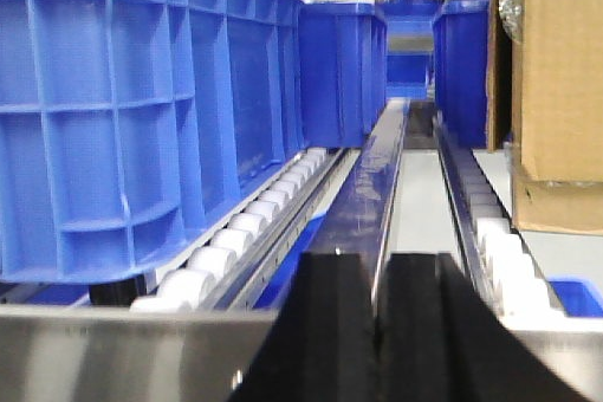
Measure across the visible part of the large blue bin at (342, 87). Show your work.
True size: about 16.9 cm
Edges: (342, 2), (342, 146)
Size in the image = 146 - 2 = 144 px
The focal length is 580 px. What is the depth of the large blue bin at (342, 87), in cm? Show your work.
Depth = focal length * true size / size in the image = 580 * 16.9 / 144 = 68.1 cm
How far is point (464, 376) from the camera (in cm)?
7.7
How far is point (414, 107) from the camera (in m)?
1.105
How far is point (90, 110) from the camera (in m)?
0.260
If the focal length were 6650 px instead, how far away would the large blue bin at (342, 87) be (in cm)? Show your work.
Depth = focal length * true size / size in the image = 6650 * 16.9 / 144 = 780.5 cm
